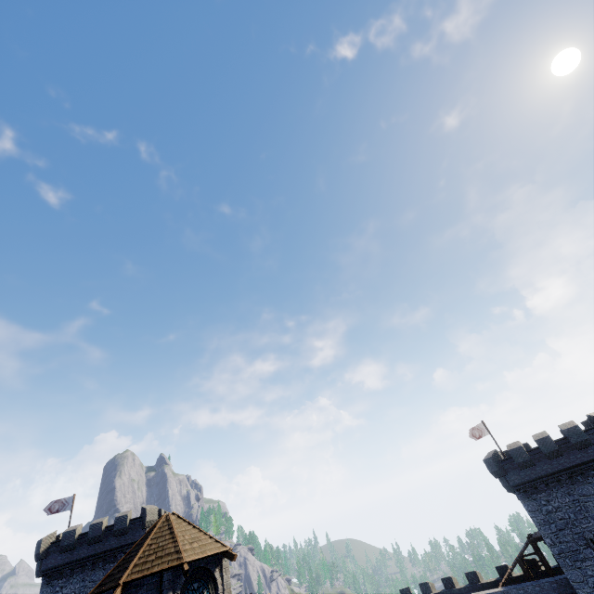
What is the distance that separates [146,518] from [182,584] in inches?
1053

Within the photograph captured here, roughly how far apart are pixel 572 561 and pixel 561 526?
2430 millimetres

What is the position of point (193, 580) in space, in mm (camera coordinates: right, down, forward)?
(-4600, 12605, 13203)

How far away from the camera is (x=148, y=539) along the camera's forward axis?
13977 mm

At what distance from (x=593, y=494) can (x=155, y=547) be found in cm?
3511

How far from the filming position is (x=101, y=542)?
31.9 meters

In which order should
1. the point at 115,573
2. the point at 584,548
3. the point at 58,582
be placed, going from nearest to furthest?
the point at 115,573, the point at 584,548, the point at 58,582

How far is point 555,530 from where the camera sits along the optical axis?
2653 cm

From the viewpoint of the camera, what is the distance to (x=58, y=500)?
35.1m

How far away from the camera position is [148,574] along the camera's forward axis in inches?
479

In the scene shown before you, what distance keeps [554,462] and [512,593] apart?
44.9ft

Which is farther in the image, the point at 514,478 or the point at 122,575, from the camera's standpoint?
the point at 514,478

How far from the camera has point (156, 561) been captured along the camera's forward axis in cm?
1273

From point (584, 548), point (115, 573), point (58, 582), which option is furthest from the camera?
point (58, 582)

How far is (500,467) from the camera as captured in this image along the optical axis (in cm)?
2981

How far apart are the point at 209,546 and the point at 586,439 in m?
32.7

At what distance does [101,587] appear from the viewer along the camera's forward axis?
1268 centimetres

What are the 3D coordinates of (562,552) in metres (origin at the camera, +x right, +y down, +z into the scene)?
(23.10, 22.21, 25.80)

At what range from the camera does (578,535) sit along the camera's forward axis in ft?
84.0

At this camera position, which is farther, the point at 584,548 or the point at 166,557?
the point at 584,548

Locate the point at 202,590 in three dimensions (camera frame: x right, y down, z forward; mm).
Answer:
(-4200, 13097, 13242)

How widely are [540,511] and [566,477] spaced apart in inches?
157

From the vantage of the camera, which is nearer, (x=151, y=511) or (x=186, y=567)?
(x=186, y=567)
